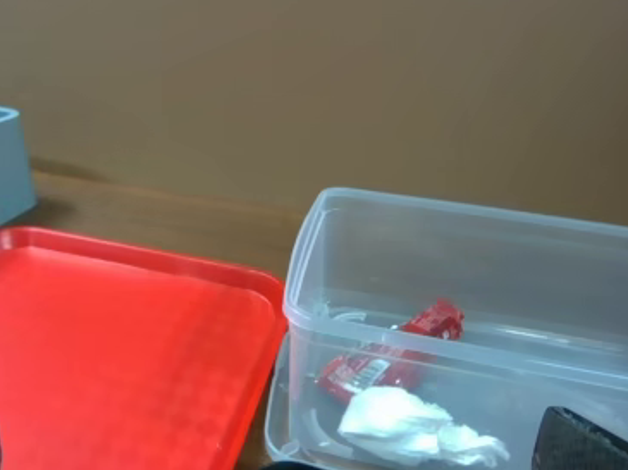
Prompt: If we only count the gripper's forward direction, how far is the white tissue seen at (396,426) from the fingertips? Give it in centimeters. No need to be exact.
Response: 15

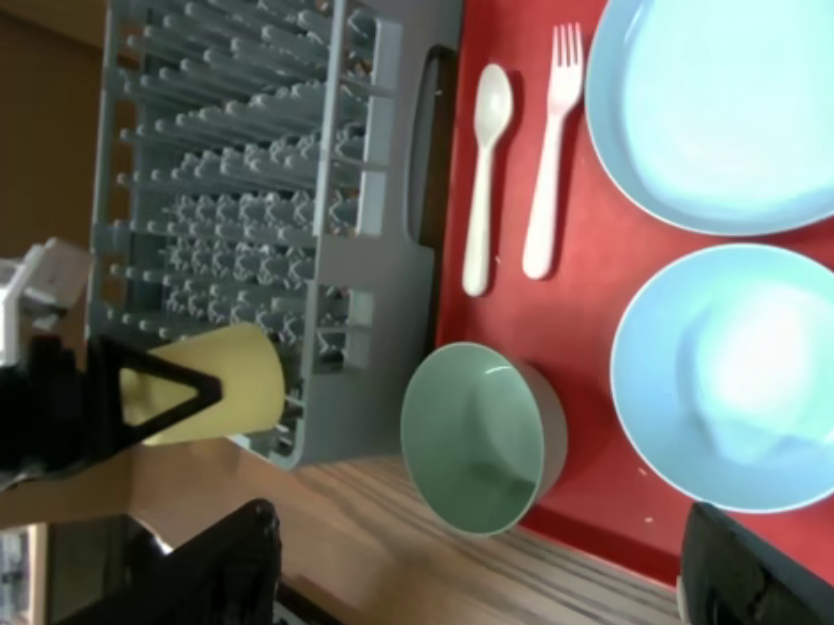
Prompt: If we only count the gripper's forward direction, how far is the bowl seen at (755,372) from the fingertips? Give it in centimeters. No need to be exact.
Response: 18

